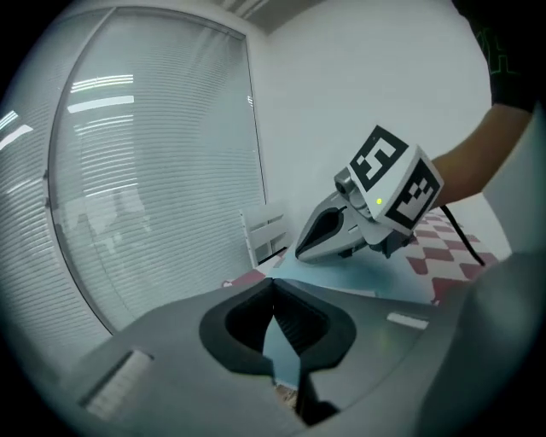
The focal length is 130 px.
(1) Range to the spot at pixel (342, 235) in cm? Return JSON.
Solution: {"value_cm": 13.5}
(2) Please identify which of the spot at pixel (345, 256) and the spot at pixel (353, 148) is nearest the camera. Return JSON.
Solution: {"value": "spot at pixel (345, 256)"}
(3) Work out how far the spot at pixel (239, 148) is from the camera's viewpoint. Give it in cm. Return JSON.
Solution: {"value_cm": 66.1}
(4) depth of the spot at pixel (246, 120)
Give it in cm. Return JSON.
Solution: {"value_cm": 66.6}
